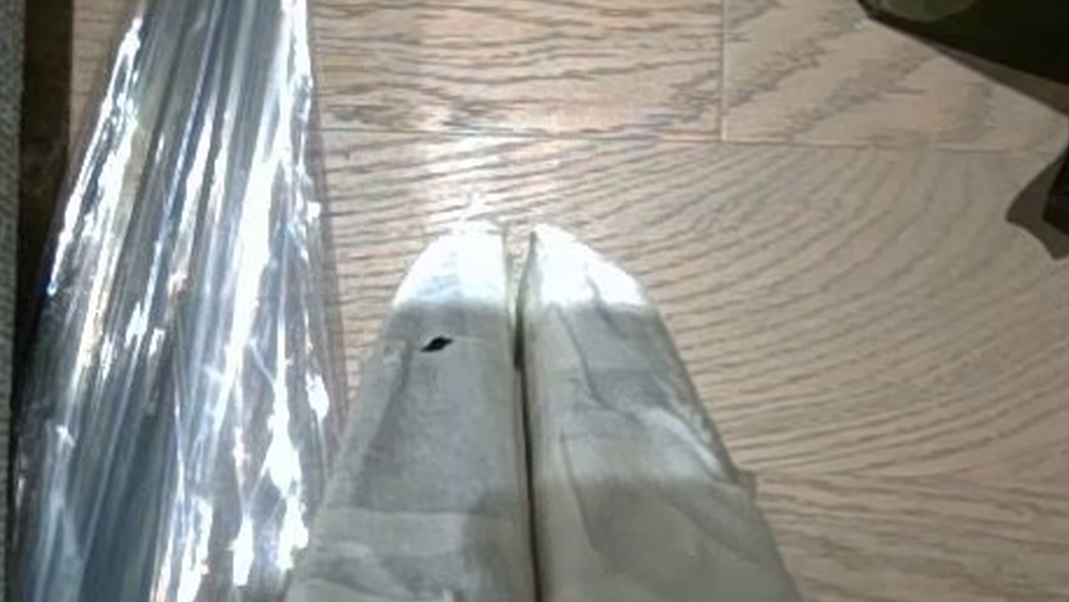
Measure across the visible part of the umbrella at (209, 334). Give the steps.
Physical size ≈ 11.5 cm
Endpoints: (42, 312), (336, 351)
Size in pixels = sqrt((336 - 42)^2 + (351 - 312)^2) = 297 px
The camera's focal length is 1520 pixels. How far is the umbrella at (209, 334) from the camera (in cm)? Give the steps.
Depth = focal length * physical size / size in pixels = 1520 * 11.5 / 297 = 58.9 cm
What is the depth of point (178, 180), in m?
0.593
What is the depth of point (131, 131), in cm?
60.3
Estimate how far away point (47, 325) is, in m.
0.578
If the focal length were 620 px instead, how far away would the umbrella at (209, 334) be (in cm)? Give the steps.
Depth = focal length * physical size / size in pixels = 620 * 11.5 / 297 = 24.0 cm
